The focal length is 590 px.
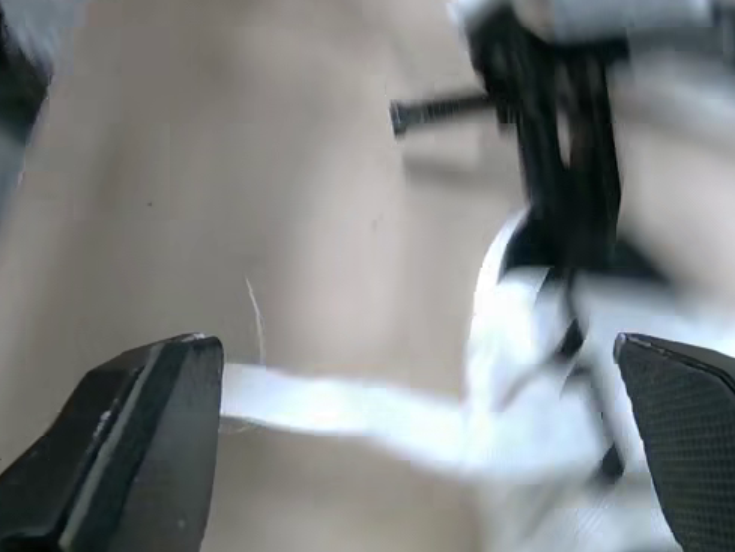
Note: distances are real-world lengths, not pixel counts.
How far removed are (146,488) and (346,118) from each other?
0.200m

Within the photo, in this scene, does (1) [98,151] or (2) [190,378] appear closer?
(2) [190,378]

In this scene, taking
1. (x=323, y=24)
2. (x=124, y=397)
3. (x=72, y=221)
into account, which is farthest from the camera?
(x=323, y=24)

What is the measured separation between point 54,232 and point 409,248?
12.1cm

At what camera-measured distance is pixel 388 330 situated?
20.3 centimetres

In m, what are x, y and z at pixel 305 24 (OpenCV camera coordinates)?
(-0.027, -0.110, 0.257)

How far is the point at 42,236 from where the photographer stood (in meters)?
0.179

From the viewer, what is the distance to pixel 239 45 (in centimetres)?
24.0

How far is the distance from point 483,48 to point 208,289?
0.421ft

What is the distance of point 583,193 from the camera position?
0.654 feet

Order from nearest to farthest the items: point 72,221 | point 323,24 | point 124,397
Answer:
1. point 124,397
2. point 72,221
3. point 323,24

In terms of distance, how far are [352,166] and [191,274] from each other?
0.079 meters

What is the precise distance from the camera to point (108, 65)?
0.216 m

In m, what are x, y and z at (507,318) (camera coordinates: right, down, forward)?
(0.052, 0.016, 0.214)

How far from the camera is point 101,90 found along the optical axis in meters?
0.210

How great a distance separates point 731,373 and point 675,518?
2.4 centimetres

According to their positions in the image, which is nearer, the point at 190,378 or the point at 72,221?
the point at 190,378

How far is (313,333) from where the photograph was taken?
0.634 feet

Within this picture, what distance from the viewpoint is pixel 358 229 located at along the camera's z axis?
218 millimetres

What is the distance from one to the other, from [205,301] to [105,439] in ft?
0.418

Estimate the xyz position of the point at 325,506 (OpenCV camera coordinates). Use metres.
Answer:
(-0.012, 0.068, 0.168)

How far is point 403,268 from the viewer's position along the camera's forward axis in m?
0.217

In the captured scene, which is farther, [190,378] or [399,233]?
[399,233]
